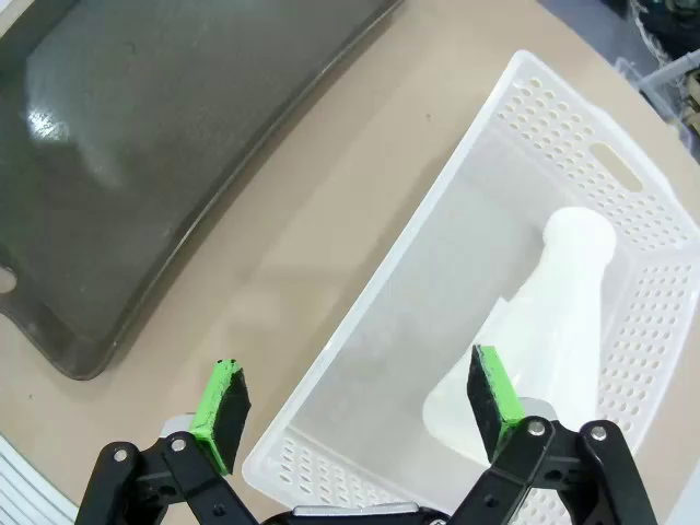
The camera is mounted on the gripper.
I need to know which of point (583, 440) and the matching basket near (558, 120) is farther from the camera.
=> the matching basket near (558, 120)
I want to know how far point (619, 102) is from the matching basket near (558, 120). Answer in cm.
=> roughly 15.7 centimeters
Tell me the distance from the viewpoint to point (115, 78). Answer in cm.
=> roughly 23.6 centimeters
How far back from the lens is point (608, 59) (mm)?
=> roughly 1463 millimeters
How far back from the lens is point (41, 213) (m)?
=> roughly 0.221 meters
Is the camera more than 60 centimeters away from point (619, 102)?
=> no
